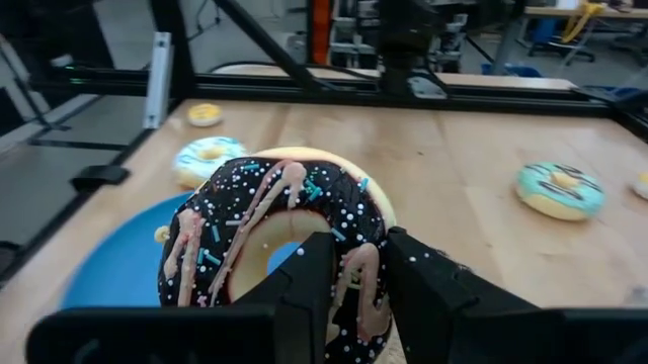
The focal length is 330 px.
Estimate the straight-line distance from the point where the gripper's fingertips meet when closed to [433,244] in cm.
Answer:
22.7

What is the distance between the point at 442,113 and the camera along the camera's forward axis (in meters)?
0.544

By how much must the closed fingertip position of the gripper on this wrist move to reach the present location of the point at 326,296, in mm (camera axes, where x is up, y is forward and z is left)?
(-8, -30, 11)

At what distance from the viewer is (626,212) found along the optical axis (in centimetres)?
35.7

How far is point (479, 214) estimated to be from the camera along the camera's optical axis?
1.143 feet

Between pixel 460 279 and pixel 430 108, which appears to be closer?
pixel 460 279

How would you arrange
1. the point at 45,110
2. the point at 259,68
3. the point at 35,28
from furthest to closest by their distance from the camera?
the point at 45,110, the point at 259,68, the point at 35,28

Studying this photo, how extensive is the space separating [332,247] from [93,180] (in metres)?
0.387

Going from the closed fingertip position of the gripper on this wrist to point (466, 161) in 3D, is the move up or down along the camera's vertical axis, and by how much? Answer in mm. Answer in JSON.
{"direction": "up", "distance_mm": 50}

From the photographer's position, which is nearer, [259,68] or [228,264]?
[228,264]

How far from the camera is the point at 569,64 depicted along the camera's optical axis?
10.754 ft

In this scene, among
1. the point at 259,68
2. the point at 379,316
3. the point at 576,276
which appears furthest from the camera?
the point at 259,68

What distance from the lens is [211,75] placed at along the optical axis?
23.73 inches

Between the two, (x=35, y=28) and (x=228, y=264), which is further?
(x=35, y=28)

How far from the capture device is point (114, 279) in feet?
0.822

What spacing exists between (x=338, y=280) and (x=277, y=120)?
1.452 feet

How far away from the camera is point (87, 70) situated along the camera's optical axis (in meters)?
0.583

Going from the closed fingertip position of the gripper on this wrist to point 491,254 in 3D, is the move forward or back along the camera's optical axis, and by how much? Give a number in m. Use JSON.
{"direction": "forward", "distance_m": 0.197}

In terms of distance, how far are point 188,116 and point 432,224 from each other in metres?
0.375

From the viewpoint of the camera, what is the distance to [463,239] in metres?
0.321

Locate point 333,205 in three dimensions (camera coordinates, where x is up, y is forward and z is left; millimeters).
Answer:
(-6, 98, -2)

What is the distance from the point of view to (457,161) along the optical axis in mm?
430

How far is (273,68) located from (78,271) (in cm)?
54.2

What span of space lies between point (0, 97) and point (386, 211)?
269.1 cm

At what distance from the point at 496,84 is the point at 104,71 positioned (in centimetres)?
73.7

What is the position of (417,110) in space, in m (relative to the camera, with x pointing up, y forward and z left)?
(0.125, 0.549, -0.151)

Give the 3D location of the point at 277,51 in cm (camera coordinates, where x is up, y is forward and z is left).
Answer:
(21.3, 52.0, 7.8)
